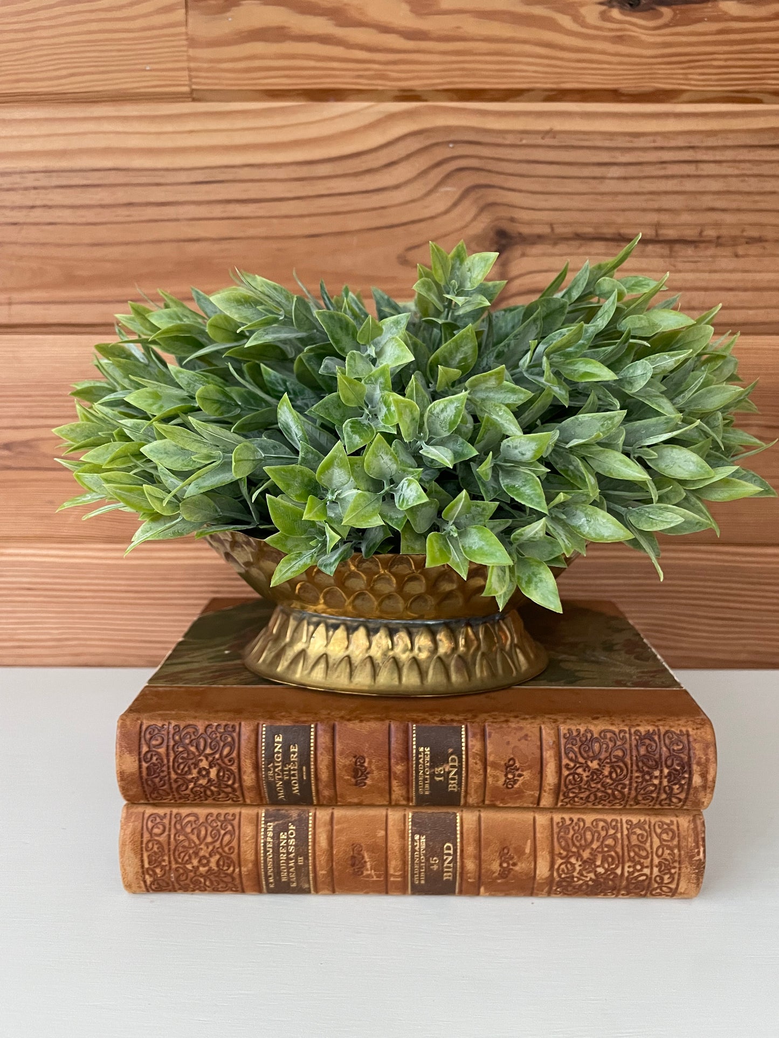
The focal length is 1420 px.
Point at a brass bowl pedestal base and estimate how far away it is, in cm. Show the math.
Position in the image: (395, 653)
Edge pixels: (245, 651), (546, 657)
Apparent span = sqrt((546 - 245)^2 + (657 - 651)^2) = 301 px
Physical span: about 10.5 cm
Depth = focal length * physical span / apparent span = 1420 * 10.5 / 301 = 49.5 cm
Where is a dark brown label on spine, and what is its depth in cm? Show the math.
Position in the image: (285, 851)
Edge pixels: (285, 810), (287, 893)
Apparent span = sqrt((287 - 285)^2 + (893 - 810)^2) = 83 px
Physical span: about 2.7 cm
Depth = focal length * physical span / apparent span = 1420 * 2.7 / 83 = 46.2 cm
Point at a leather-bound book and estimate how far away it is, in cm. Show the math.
Position in the image: (424, 740)
Edge pixels: (121, 732), (710, 728)
Apparent span = sqrt((710 - 121)^2 + (732 - 728)^2) = 589 px
Physical span: about 19.6 cm
Depth = focal length * physical span / apparent span = 1420 * 19.6 / 589 = 47.3 cm
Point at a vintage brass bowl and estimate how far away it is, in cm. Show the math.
Position in the image: (382, 627)
Edge pixels: (208, 540), (544, 655)
Apparent span = sqrt((544 - 208)^2 + (655 - 540)^2) = 355 px
Physical span: about 12.3 cm
Depth = focal length * physical span / apparent span = 1420 * 12.3 / 355 = 49.2 cm
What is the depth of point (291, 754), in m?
0.47
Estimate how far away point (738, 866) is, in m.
0.49
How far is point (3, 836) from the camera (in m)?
0.51
